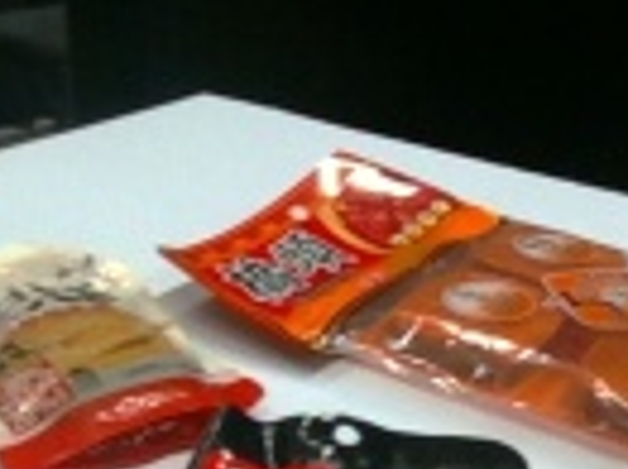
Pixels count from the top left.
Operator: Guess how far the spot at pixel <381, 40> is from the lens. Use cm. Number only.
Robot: 144.1
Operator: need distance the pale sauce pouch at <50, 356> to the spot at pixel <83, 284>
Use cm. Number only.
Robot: 7.7
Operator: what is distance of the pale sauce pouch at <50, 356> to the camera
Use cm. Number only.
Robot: 36.3
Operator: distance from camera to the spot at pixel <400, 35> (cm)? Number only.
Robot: 142.0
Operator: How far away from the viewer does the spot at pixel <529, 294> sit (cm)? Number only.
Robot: 42.4
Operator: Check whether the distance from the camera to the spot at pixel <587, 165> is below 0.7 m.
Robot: No
